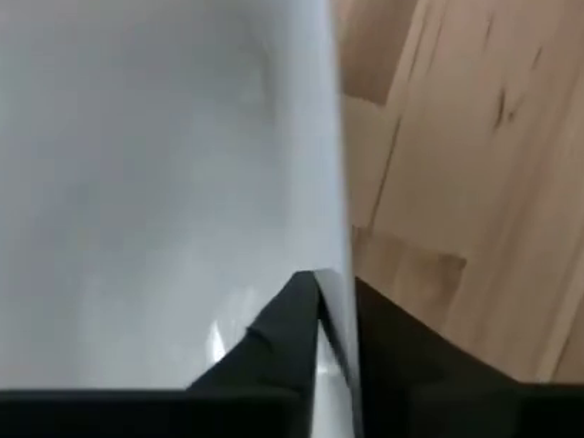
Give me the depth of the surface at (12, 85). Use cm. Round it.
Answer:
~13 cm
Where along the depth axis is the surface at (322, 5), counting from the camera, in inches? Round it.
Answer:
~5 in
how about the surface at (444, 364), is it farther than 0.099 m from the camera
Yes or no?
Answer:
no
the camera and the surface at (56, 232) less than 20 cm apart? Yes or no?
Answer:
yes
